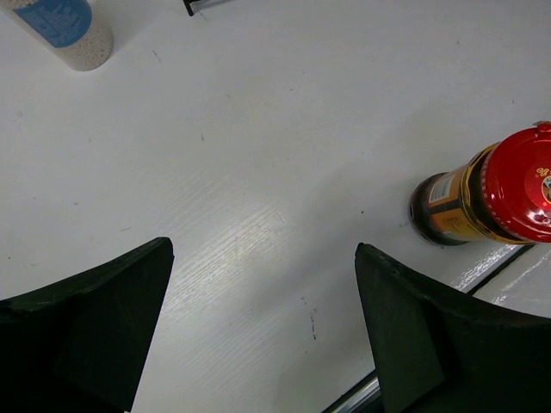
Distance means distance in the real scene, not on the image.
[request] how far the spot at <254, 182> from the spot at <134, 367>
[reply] 22.8 centimetres
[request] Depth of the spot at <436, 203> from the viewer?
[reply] 26.1 centimetres
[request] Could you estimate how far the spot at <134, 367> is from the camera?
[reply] 11.3 centimetres
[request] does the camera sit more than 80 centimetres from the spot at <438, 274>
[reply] nope
